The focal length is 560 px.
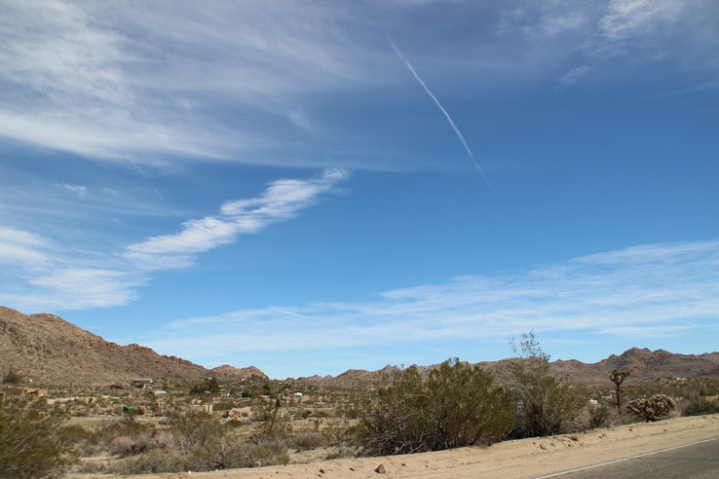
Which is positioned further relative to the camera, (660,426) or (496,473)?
(660,426)

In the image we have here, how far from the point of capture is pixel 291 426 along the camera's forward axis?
3103 centimetres

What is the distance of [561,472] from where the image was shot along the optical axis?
47.8ft

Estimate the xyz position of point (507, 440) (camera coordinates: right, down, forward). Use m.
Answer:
(5.71, 7.78, 21.66)

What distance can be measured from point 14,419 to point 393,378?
39.0ft

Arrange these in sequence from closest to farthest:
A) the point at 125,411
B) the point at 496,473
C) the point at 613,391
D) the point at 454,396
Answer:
the point at 496,473 < the point at 454,396 < the point at 125,411 < the point at 613,391

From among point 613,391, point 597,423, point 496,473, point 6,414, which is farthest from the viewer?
point 613,391

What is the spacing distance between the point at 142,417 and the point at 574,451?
95.8 feet

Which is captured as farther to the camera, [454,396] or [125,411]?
[125,411]

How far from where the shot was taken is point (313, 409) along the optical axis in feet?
158

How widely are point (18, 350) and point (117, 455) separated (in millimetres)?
67319

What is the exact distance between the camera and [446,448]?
18.7 m

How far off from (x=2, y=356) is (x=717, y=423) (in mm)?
78646

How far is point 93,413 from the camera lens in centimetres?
4006

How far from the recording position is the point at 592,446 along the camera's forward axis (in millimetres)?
21125

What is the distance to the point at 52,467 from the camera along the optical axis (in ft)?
41.4

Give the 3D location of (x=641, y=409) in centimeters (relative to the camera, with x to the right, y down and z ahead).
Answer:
(1668, 1005, 3312)

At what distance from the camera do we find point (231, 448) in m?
17.9

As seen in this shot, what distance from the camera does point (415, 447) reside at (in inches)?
731

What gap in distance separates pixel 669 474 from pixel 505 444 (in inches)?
265

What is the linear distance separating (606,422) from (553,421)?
5.14m

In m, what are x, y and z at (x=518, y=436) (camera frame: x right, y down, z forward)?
(6.57, 8.14, 23.11)

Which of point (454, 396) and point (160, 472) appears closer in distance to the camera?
point (160, 472)
